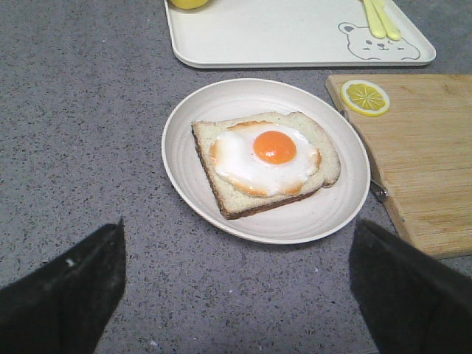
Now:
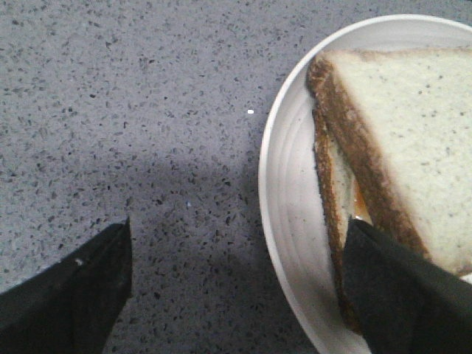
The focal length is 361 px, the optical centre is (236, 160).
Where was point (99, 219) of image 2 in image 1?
[87, 199]
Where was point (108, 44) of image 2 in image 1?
[79, 125]
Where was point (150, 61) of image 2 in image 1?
[102, 128]
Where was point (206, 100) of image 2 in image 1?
[134, 139]
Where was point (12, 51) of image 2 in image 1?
[30, 137]
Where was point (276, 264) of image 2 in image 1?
[176, 187]
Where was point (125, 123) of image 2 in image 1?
[94, 156]
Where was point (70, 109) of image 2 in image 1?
[64, 156]
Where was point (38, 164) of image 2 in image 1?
[52, 181]
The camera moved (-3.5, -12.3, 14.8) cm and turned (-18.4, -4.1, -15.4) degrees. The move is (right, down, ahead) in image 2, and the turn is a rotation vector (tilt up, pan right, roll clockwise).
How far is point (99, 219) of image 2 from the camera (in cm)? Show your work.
In image 1: (87, 199)
Lens distortion: small
With the camera's turn undone = (87, 199) rotated by (18.4, 4.1, 15.4) degrees = (123, 45)
Shift in y = 45 − 219 = -174 px
Pixels from centre = 45 − 160 = -115 px
Depth = (focal length × move down − pixels from centre × move ahead) / shift = (361 × (-12.3) − (-115) × 14.8) / (-174) = (-4440.3 − (-1702)) / (-174) = -2738.3 / (-174) = 15.7 cm
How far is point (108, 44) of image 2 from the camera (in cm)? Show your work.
In image 1: (79, 125)
Lens distortion: small
With the camera's turn undone = (79, 125) rotated by (18.4, 4.1, 15.4) degrees = (126, -38)
Shift in y = -38 − 44 = -82 px
Pixels from centre = -38 − 160 = -198 px
Depth = (focal length × move down − pixels from centre × move ahead) / shift = (361 × (-12.3) − (-198) × 14.8) / (-82) = (-4440.3 − (-2930.4)) / (-82) = -1509.9 / (-82) = 18.4 cm
